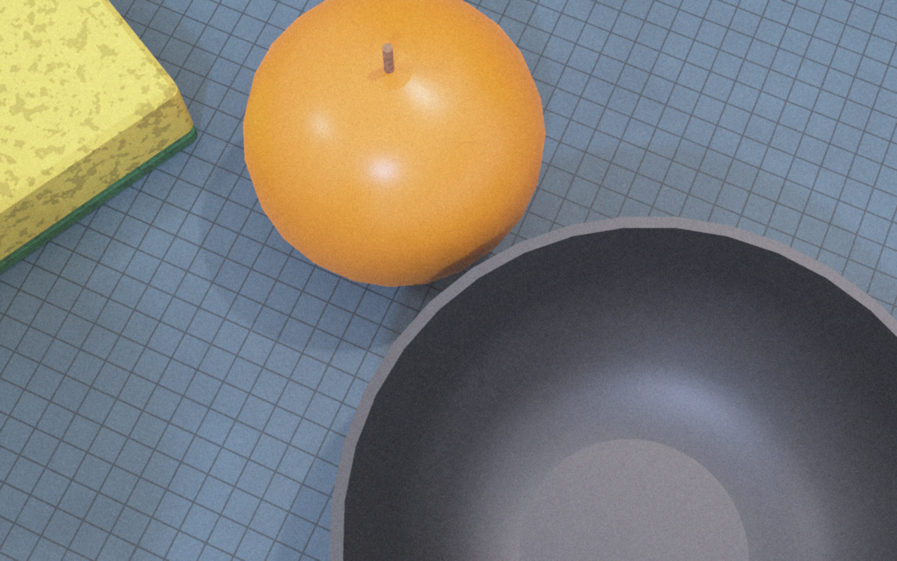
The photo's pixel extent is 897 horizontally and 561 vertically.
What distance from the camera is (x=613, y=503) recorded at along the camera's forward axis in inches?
12.71

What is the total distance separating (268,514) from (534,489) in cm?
7.4

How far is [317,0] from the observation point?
0.378m

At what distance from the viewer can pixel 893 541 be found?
29.9cm

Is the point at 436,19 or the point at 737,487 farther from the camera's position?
the point at 737,487

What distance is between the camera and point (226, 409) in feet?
1.099

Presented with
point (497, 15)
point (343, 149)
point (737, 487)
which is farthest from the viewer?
point (497, 15)

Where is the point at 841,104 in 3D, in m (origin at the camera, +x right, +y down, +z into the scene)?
(0.123, -0.055, 0.367)

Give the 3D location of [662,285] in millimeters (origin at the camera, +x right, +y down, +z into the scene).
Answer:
(57, 1, 314)

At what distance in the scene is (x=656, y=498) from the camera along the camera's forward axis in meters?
0.323

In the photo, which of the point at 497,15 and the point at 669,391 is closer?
the point at 669,391

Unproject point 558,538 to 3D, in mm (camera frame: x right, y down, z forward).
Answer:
(30, 70, 320)

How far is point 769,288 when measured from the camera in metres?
0.304

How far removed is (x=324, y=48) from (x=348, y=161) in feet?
0.098

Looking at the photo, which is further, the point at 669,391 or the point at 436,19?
the point at 669,391

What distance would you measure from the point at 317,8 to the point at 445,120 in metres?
0.051

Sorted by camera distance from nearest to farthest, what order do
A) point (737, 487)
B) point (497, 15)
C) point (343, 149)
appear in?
point (343, 149)
point (737, 487)
point (497, 15)

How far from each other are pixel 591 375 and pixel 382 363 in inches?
2.82

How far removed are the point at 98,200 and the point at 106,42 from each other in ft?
0.154

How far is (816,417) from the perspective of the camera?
315mm

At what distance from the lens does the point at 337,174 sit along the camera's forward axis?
11.24 inches

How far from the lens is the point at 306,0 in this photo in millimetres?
378

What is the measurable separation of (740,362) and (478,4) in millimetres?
143
